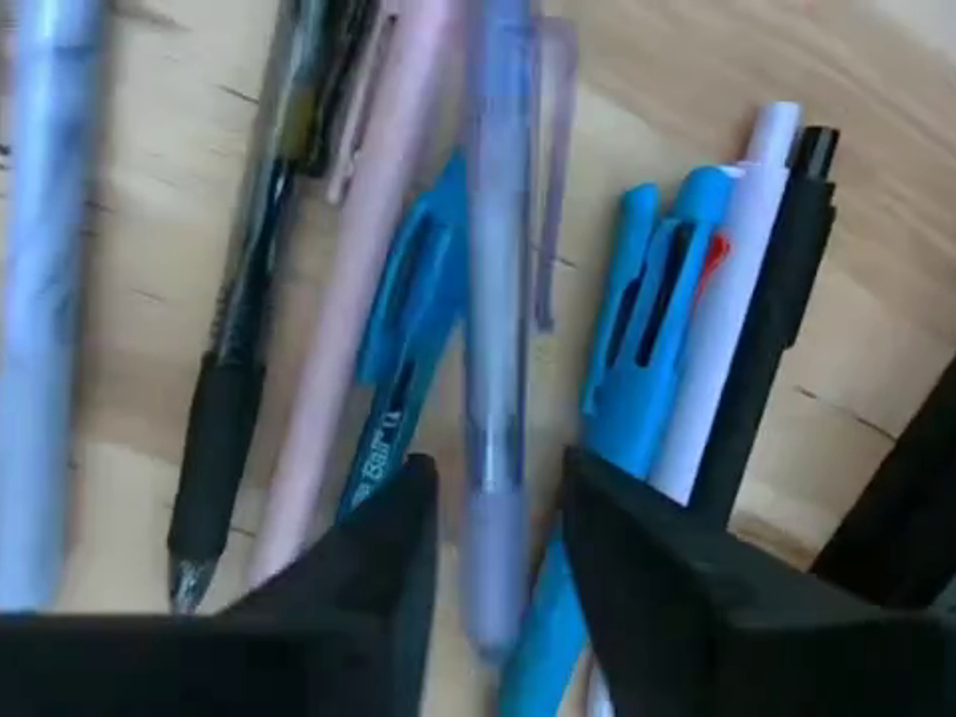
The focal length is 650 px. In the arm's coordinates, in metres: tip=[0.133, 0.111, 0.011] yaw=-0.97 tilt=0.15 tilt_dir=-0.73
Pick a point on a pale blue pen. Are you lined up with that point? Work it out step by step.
Pale blue pen: at (494, 299)
Spot straight below the gripper: (492, 454)
Offset right in the picture ~ 0.000 m
Offset up in the picture ~ 0.028 m
Picture right, in the arm's axes = (cos(yaw), sin(yaw)) = (cos(-0.97), sin(-0.97)) = (0.565, -0.825)
Picture up, in the arm's axes = (-sin(yaw), cos(yaw)) = (0.825, 0.565)
Move = offset right * picture right + offset up * picture up = 0.000 * (0.565, -0.825) + 0.028 * (0.825, 0.565) = (0.023, 0.016) m
Goal = tip + move = (0.133, 0.111) + (0.023, 0.016) = (0.156, 0.127) m
Distance to move = sqrt(0.023**2 + 0.016**2) = 0.028 m
Lined up (within 0.02 m)? 0.028 >= 0.02, so no
